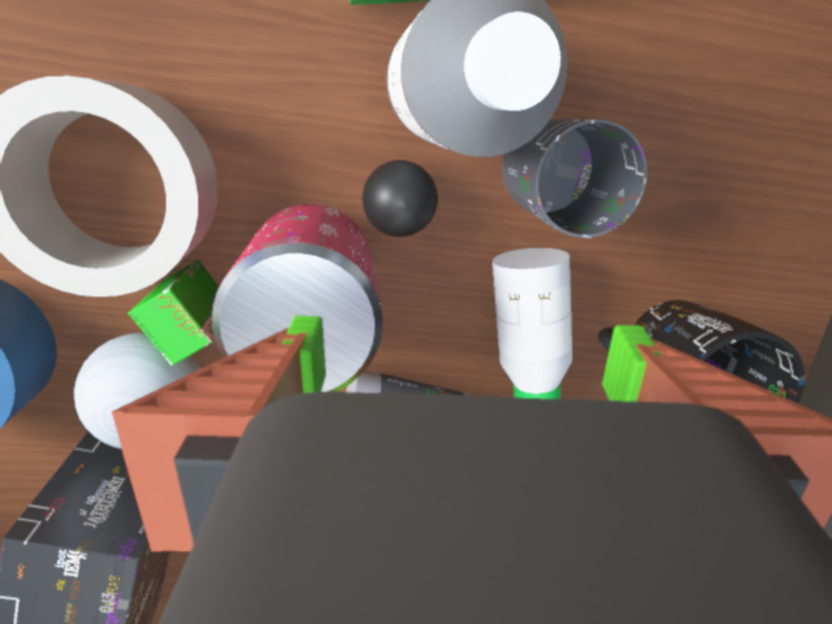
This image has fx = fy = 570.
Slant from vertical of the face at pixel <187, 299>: 1°
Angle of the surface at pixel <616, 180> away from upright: 1°
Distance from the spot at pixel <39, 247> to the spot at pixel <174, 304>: 7.2 centimetres
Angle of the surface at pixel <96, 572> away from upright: 90°
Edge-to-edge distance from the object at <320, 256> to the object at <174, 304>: 1.9 centimetres
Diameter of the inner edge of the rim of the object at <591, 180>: 5.4 centimetres
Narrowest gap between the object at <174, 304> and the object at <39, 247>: 0.5 centimetres
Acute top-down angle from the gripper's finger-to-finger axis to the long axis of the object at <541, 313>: 82°
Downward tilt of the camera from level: 69°
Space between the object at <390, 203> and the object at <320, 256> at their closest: 0.9 centimetres
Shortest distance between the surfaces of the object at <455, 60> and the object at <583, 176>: 1.6 centimetres
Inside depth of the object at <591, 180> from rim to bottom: 6.2 centimetres
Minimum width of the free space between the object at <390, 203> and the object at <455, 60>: 1.4 centimetres
